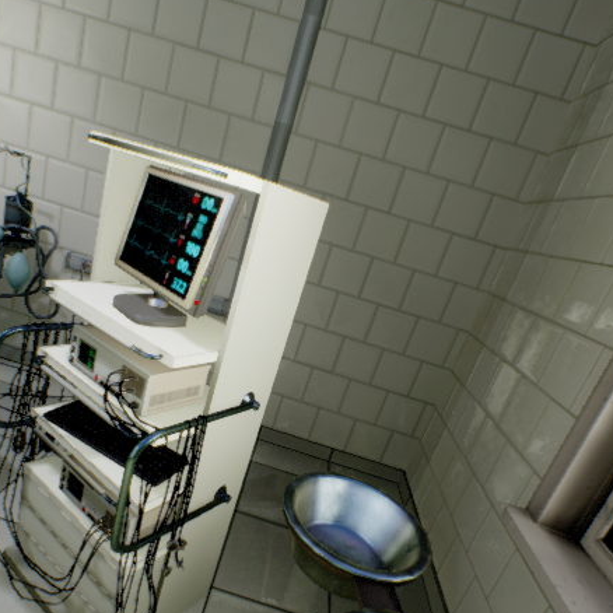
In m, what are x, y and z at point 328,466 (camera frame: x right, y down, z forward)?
(0.14, 1.07, 2.86)

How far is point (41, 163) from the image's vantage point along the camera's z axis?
105 inches

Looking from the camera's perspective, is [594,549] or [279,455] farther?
[279,455]

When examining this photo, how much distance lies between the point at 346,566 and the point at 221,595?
1018 mm

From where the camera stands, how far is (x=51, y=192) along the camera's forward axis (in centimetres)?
270

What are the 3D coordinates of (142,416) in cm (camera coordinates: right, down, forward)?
(-43, 29, 110)

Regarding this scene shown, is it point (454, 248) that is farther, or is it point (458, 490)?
point (454, 248)

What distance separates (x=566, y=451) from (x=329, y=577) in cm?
96

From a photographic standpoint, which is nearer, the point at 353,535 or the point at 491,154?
the point at 353,535

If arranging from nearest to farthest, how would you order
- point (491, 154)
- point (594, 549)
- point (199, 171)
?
point (199, 171), point (594, 549), point (491, 154)

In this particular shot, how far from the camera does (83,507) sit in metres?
1.24

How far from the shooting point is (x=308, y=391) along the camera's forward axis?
2859 mm

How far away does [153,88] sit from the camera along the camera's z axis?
2580mm

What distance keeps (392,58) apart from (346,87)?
0.85ft

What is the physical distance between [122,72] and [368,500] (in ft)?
8.39

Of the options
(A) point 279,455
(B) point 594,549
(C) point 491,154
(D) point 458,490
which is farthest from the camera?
(A) point 279,455

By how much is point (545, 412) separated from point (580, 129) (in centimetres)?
140

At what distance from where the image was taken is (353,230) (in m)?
2.67

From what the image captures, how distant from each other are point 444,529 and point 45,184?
116 inches

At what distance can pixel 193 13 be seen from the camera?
2.51 metres

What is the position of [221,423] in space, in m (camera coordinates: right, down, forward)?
(-0.24, 0.33, 1.21)

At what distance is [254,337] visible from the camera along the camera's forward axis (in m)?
1.20

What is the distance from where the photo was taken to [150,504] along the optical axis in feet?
3.61
